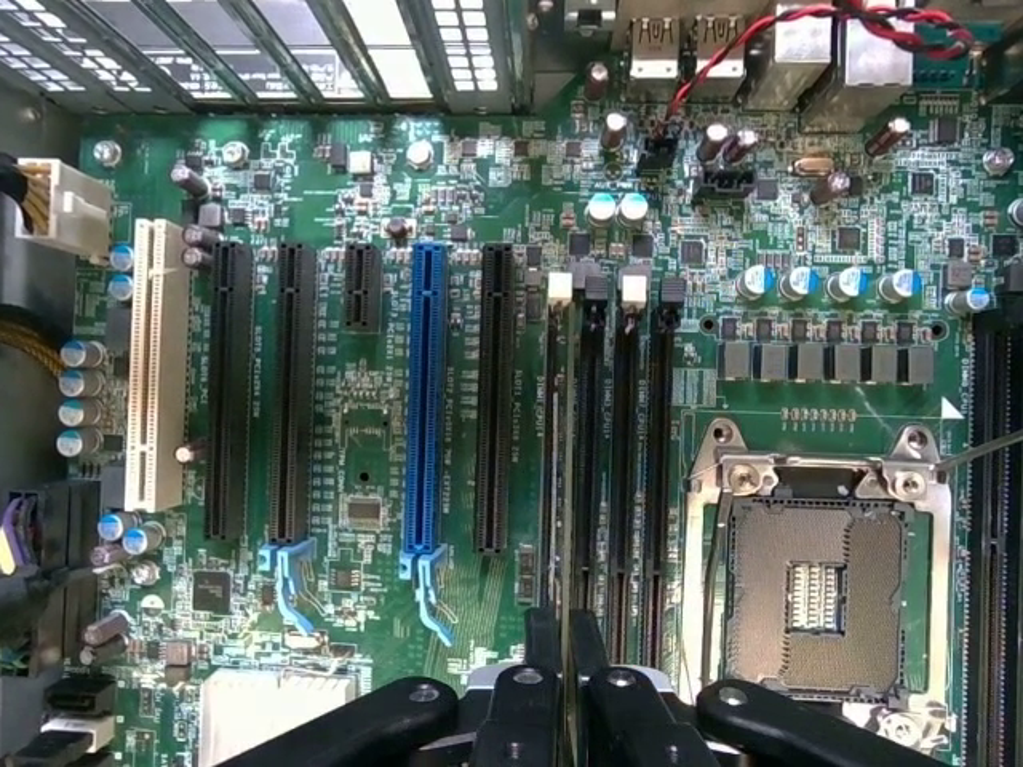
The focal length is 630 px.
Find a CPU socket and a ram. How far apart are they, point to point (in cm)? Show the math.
CPU socket: pixel (823, 593), depth ≈ 18.4 cm
Ram: pixel (560, 481), depth ≈ 18.8 cm
Difference in the image plane ≈ 8.4 cm
Depth difference = 18.8 − 18.4 = 0.4 cm
Straight-line distance = √(difference in the image plane² + depth difference²) = √(8.4² + 0.4²) = 8.4 cm
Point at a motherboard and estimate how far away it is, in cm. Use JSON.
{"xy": [384, 528], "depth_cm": 19.3}
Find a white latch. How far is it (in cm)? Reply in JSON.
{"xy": [560, 290], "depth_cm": 17.2}
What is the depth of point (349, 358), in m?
0.194
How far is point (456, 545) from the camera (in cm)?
19.2
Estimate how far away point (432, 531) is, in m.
0.183
